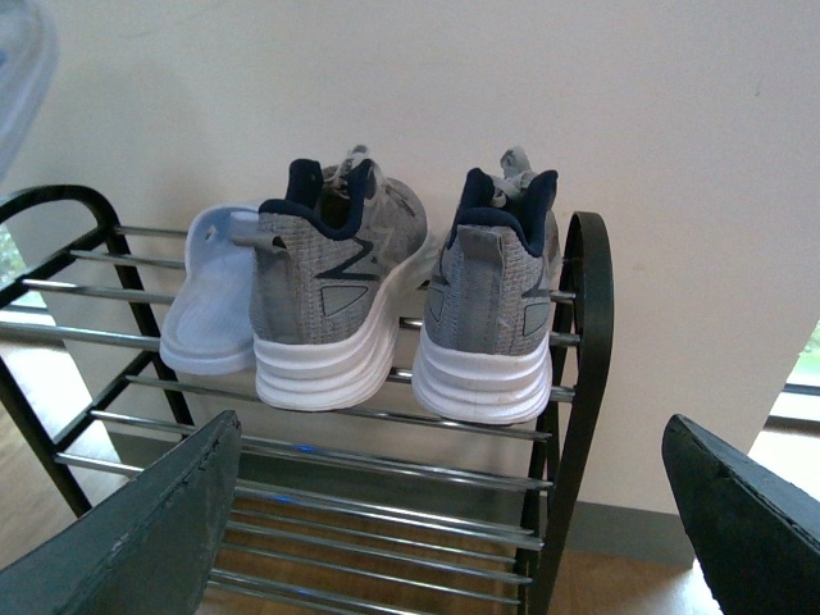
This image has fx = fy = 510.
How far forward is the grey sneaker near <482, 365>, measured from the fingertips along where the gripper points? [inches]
Close to 6.1 inches.

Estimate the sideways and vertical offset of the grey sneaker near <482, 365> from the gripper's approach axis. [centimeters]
It's 3.1 centimeters right and 9.7 centimeters down in the gripper's frame.

